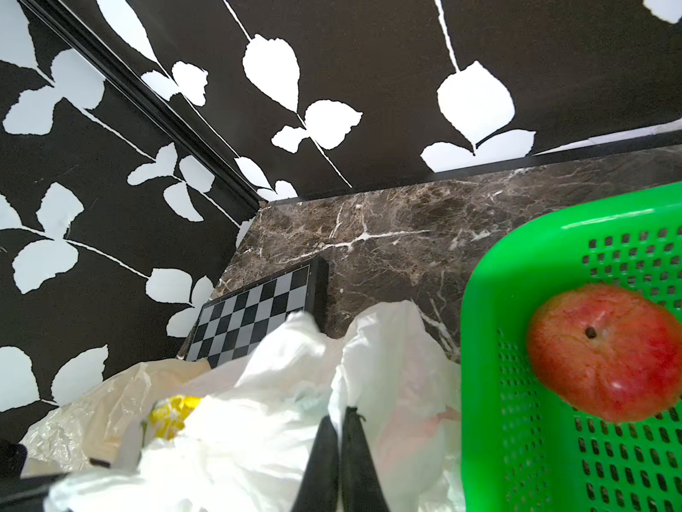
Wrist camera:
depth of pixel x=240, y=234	28.3 in
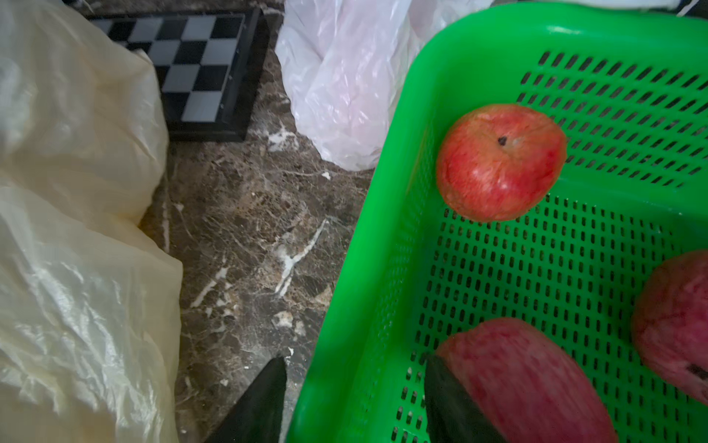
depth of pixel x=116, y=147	7.2 in
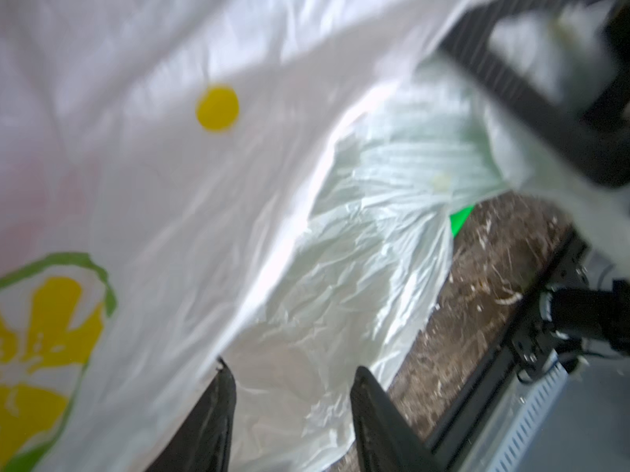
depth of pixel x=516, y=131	4.0 in
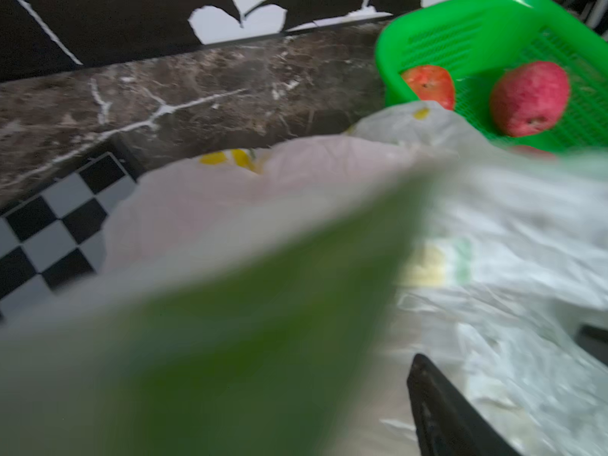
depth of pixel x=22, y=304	8.4 in
